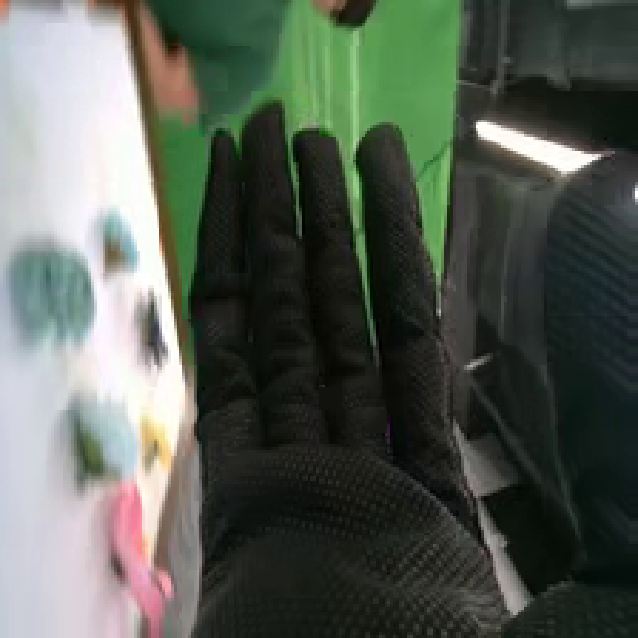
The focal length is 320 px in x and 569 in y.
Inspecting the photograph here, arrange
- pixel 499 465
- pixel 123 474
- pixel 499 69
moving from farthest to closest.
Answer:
pixel 499 465 → pixel 499 69 → pixel 123 474

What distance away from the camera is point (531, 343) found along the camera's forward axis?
7.558 feet

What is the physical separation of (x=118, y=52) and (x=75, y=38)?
7.9 cm

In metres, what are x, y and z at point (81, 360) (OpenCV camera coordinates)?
(-0.179, 0.018, 0.237)

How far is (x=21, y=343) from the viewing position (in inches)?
7.29

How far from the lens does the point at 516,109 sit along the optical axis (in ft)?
7.017

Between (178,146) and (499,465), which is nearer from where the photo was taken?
(178,146)

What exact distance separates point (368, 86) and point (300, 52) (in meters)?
0.289

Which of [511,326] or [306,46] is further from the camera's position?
[511,326]

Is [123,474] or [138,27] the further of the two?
[138,27]

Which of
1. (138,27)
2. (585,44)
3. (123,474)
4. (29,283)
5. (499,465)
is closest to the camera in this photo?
(29,283)

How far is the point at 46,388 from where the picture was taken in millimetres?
201

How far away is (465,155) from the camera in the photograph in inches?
103.63

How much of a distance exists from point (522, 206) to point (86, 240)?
8.274 ft

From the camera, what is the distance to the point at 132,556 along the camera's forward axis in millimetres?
257

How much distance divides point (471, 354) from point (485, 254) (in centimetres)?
62.7

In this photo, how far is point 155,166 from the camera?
0.419m

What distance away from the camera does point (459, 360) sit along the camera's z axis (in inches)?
124.36

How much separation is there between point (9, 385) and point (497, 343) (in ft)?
9.738

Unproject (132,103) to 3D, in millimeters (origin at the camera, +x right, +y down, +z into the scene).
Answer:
(-216, -136, 363)

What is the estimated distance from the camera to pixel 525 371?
243.0cm

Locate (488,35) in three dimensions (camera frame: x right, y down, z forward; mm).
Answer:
(1186, -1130, 2277)

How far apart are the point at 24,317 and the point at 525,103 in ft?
8.335
